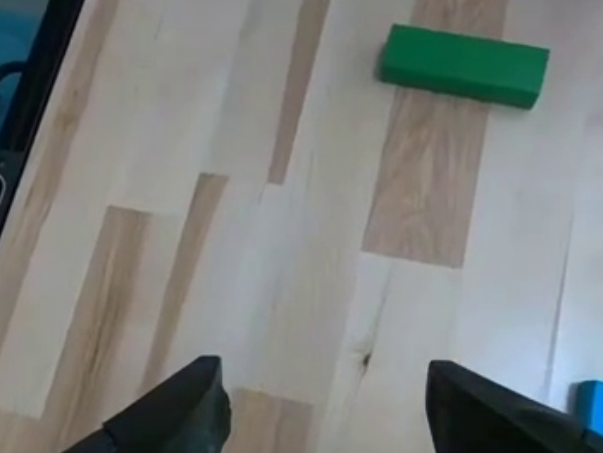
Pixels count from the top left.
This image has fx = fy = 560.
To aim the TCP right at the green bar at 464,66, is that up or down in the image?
up
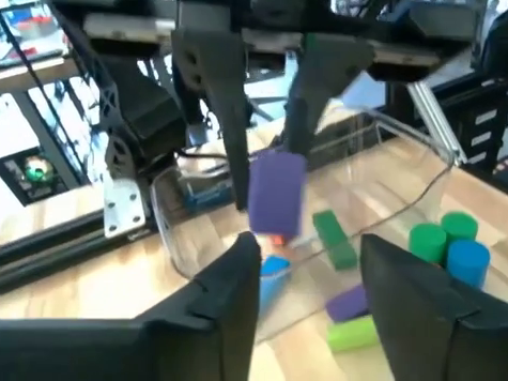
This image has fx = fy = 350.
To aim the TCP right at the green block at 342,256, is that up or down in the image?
down
